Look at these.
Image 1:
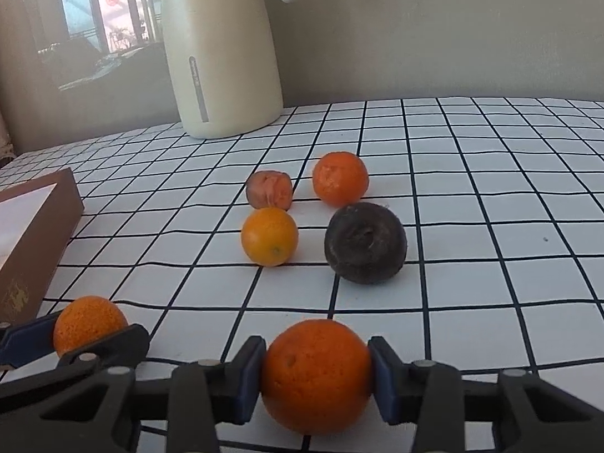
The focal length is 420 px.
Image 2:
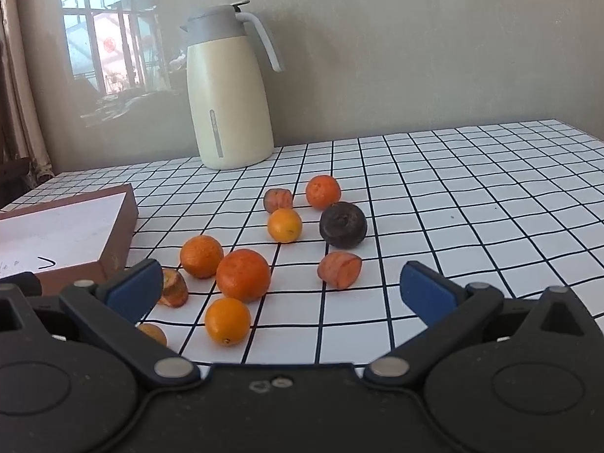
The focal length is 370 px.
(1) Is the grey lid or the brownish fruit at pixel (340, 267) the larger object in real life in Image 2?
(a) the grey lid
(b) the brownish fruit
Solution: a
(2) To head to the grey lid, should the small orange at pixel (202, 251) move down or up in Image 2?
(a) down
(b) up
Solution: b
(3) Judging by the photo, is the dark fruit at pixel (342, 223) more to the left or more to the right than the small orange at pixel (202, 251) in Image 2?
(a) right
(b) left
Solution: a
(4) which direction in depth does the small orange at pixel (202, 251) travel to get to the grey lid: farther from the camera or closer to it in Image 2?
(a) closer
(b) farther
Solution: b
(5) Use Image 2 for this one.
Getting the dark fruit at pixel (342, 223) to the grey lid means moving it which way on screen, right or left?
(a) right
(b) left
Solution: b
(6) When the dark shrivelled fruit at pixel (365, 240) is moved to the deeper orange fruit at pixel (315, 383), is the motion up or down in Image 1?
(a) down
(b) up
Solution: a
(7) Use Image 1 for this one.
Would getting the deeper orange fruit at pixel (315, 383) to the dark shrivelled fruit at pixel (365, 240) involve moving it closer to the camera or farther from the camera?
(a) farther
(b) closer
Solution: a
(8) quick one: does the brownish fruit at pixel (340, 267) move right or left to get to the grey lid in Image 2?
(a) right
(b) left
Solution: b
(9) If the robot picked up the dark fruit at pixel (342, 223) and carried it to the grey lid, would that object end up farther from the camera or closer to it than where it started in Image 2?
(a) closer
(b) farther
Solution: b
